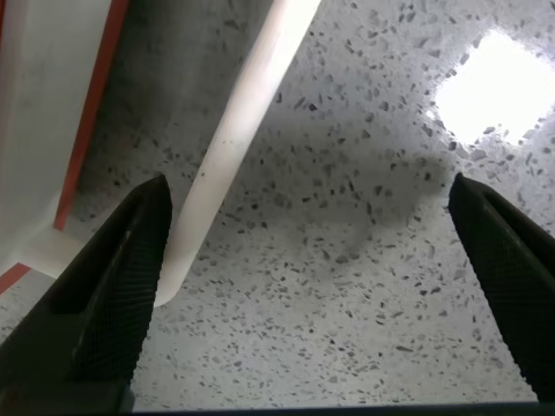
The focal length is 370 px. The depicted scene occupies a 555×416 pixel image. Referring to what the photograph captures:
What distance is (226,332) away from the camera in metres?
0.178

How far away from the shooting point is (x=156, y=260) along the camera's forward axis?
107mm

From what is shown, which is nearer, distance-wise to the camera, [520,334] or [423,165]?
[520,334]

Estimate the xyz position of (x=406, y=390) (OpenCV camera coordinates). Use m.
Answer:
(0.063, 0.089, 0.181)

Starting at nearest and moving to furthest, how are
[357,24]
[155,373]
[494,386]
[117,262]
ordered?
[117,262], [357,24], [494,386], [155,373]

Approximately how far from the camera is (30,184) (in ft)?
0.368

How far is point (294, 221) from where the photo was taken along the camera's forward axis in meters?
0.149

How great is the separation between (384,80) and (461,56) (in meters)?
0.025

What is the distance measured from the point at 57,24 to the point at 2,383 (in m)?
0.080

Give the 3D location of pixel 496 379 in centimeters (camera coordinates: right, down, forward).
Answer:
(10.3, 8.0, 17.2)

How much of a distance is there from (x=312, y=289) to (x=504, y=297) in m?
0.081

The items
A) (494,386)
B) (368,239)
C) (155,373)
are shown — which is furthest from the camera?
(155,373)

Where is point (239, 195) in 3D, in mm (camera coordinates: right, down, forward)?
(-15, -5, 147)

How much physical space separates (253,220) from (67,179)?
71 mm

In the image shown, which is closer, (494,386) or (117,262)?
(117,262)

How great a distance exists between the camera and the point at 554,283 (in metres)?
0.078

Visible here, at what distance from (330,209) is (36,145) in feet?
0.324

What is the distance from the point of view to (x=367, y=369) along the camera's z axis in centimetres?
17.8

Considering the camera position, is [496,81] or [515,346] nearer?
[515,346]

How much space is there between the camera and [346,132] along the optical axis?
0.132 metres

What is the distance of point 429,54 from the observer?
4.66 inches

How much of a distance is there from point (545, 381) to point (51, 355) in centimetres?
10.1

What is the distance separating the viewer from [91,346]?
2.82 inches
